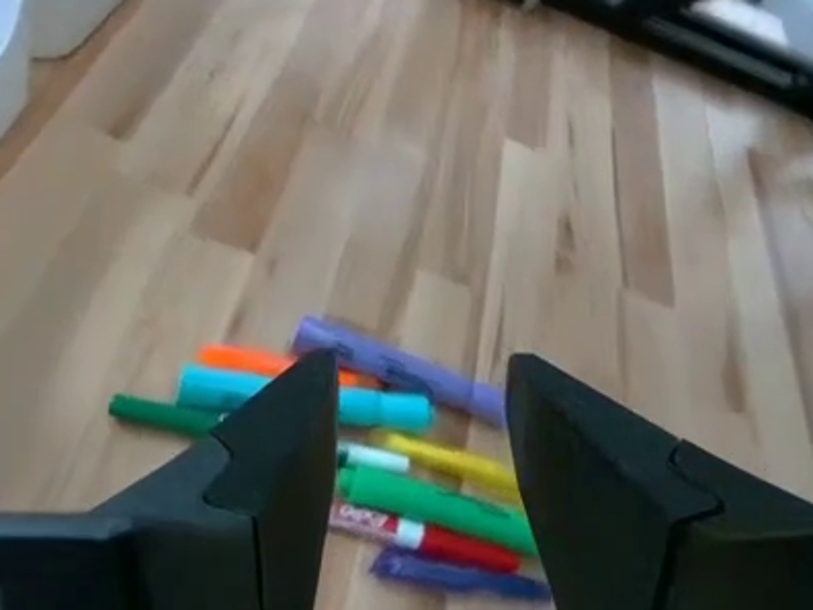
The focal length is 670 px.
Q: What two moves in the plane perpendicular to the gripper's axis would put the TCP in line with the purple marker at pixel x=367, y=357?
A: The gripper should go 14 millimeters left and 96 millimeters down.
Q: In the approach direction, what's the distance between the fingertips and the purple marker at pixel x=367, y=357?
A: That'd be 197 millimeters.
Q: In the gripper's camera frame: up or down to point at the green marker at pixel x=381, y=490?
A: Down, in the camera frame.
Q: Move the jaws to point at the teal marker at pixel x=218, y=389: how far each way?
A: Adjust 81 millimeters left and 96 millimeters down.
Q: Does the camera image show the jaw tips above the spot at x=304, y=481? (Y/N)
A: Y.
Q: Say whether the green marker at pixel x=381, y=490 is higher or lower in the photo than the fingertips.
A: In the photo, the green marker at pixel x=381, y=490 appears lower than the fingertips.
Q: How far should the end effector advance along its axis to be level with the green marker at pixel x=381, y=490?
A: It's 147 millimeters.
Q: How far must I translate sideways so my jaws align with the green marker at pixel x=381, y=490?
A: It's 8 millimeters left.
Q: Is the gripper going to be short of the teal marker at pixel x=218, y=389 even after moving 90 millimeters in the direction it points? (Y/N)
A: Y
